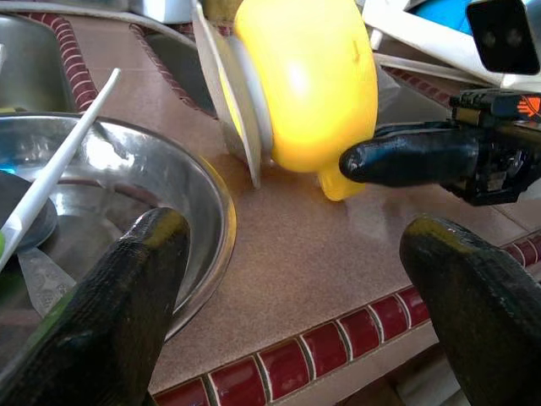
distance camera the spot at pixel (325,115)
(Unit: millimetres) 157mm
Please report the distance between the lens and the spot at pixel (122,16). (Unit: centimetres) 40.2cm
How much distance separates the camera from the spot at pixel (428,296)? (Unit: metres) 0.088m
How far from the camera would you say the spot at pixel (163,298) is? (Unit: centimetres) 8.0cm
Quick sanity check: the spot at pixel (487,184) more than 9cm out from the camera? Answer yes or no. yes
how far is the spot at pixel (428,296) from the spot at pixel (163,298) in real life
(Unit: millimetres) 67mm
